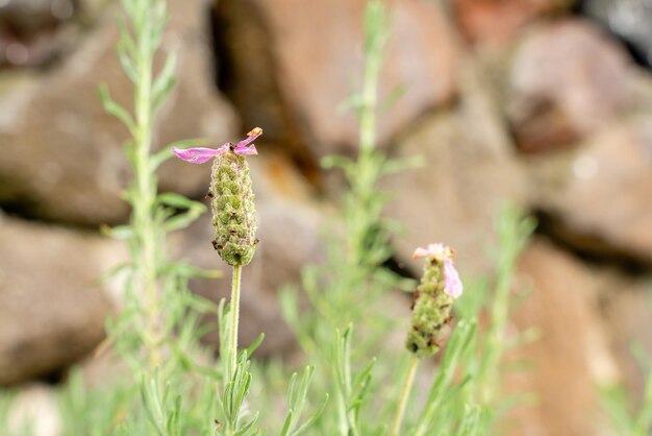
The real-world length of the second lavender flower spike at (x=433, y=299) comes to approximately 3.0 cm.
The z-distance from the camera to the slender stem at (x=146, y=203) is 40.5 cm.
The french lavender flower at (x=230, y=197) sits 26.9 cm from the camera.
